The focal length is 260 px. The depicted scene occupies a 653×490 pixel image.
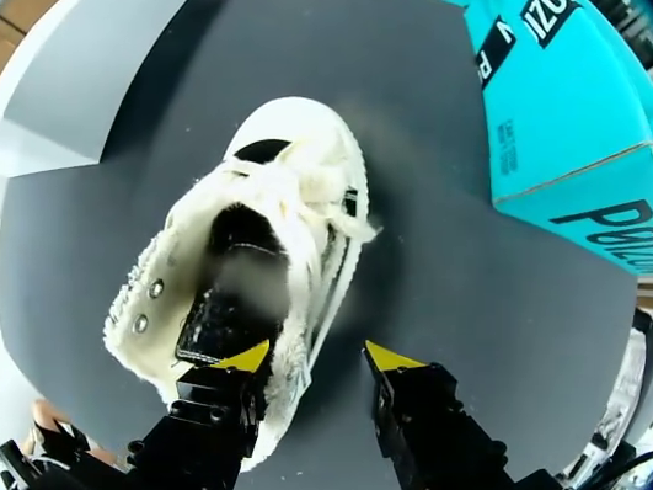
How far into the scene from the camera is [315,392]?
0.175m

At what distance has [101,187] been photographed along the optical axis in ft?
0.604

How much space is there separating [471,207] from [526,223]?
6.7 cm

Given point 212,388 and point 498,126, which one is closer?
point 212,388

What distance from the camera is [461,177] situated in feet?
0.618

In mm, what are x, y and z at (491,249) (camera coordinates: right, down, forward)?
(137, 3, 184)

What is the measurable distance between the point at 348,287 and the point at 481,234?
118 mm

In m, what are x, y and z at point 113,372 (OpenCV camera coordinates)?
(-0.213, 0.127, 0.171)

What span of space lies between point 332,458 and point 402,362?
0.514 feet

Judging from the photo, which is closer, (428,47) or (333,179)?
(333,179)

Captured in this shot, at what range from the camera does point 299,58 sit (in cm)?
19.6

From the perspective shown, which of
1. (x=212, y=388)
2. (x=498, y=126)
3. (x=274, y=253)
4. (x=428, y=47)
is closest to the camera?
(x=212, y=388)

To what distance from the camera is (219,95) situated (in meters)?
0.192

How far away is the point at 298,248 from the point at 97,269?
0.225 metres

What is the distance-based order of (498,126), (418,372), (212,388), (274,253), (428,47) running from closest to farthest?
1. (212,388)
2. (418,372)
3. (274,253)
4. (498,126)
5. (428,47)

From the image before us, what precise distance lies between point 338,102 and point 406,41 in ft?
0.396

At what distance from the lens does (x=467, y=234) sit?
185 mm

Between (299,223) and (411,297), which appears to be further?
(411,297)

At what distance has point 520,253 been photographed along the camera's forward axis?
185 mm

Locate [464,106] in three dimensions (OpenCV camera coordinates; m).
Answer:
(0.130, -0.130, 0.194)

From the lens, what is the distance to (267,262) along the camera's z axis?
115 millimetres

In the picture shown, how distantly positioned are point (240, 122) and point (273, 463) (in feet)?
0.980

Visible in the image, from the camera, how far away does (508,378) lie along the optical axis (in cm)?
17.6
